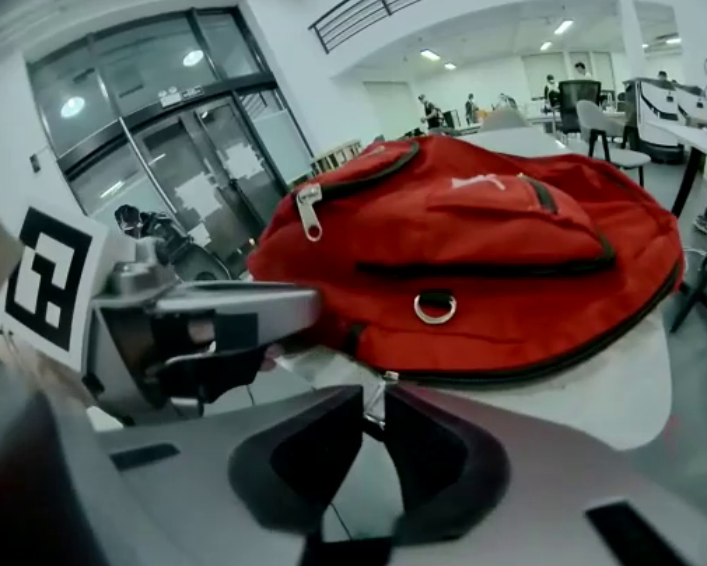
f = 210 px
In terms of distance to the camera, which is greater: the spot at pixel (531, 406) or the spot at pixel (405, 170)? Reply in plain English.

The farther one is the spot at pixel (405, 170).

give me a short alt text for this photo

a red bag resting on a white surface in a bright office-like room, seen from behind a gripper.

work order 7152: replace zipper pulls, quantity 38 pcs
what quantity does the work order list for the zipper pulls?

the work order lists 38 pcs.

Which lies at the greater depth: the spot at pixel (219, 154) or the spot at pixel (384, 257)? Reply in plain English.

The spot at pixel (219, 154), by depth.

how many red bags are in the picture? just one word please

one

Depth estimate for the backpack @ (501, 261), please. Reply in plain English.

Looks like 13cm.

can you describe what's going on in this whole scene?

a red bag with dark zippers is lying on a white surface, with gripper parts in the foreground and a black and white square marker off to the left. behind it is a bright indoor space with glass doors, chairs, desks and a few people in the distance.

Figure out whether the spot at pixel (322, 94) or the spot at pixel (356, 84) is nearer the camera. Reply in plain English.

That's the spot at pixel (322, 94).

